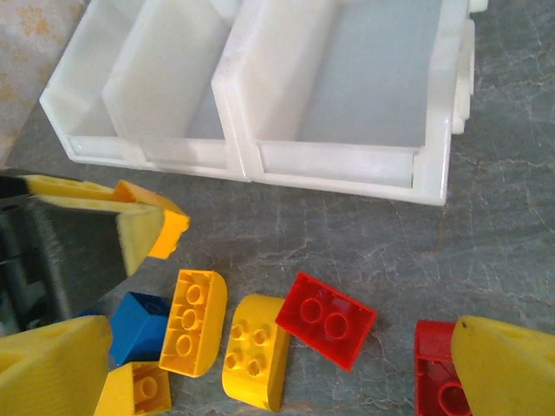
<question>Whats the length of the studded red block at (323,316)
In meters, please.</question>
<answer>0.047m</answer>
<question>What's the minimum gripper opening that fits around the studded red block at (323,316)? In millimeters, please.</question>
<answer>31mm</answer>
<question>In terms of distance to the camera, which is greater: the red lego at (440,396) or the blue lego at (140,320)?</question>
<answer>the blue lego</answer>
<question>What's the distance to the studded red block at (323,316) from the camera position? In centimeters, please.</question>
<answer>17.9cm</answer>
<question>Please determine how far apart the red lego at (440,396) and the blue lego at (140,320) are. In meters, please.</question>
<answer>0.183m</answer>
